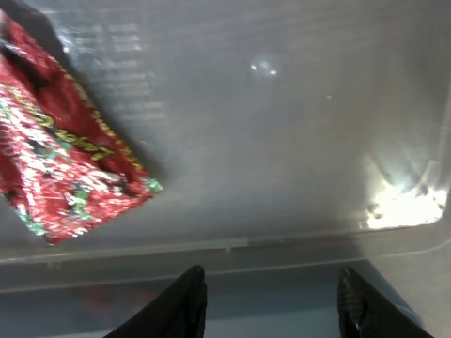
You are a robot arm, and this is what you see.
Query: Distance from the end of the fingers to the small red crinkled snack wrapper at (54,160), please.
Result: about 96 millimeters
